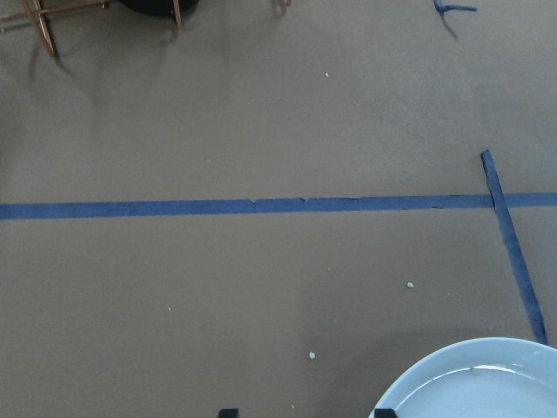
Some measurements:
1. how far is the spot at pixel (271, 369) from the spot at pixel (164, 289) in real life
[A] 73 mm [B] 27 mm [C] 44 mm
A
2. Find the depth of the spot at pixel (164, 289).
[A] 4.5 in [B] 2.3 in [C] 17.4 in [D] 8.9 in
D
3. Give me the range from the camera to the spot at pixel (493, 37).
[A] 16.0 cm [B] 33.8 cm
B
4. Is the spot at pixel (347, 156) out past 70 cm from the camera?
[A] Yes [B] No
B
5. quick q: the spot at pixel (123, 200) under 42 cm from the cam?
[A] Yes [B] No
A
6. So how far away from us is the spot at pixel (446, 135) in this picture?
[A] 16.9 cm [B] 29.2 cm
B
